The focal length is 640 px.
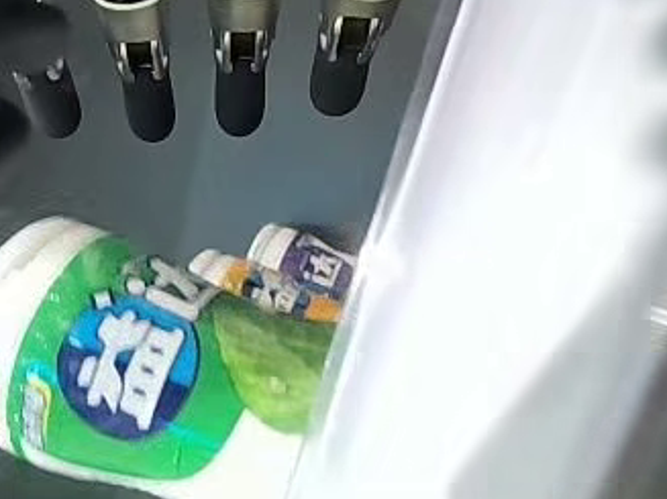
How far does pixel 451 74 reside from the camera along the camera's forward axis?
0.11 meters

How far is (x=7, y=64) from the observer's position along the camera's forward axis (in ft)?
0.18

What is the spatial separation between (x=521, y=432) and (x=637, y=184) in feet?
0.11

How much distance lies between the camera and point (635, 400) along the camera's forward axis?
0.289 feet

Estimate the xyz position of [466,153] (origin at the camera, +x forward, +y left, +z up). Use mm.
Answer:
(102, -19, 14)

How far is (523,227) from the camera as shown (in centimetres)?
9.5

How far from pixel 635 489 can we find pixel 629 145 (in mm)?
41

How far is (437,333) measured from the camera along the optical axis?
101 mm

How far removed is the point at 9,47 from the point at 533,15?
7.1cm

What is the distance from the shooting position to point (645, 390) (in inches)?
3.48

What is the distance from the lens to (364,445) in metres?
0.11

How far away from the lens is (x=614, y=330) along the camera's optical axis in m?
0.09

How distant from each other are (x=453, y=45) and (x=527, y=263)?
1.44 inches

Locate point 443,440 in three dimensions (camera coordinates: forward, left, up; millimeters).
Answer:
(99, -15, -27)

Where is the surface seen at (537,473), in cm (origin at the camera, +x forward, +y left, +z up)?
(9.0, -2.4, -2.8)

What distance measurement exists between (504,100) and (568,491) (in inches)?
2.02

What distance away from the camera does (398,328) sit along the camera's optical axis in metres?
0.10
